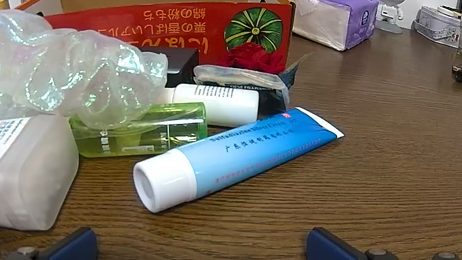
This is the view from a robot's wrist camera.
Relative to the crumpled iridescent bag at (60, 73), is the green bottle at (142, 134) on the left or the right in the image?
Right

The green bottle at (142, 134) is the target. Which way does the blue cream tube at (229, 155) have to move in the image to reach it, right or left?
Left

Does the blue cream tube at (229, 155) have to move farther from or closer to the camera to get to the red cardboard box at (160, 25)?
Farther

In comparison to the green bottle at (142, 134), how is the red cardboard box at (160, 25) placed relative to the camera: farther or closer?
Farther

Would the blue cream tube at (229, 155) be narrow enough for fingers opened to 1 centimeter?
No

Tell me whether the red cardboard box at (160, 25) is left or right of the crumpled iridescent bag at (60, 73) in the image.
Right

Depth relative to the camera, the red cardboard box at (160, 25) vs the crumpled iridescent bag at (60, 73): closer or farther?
Farther

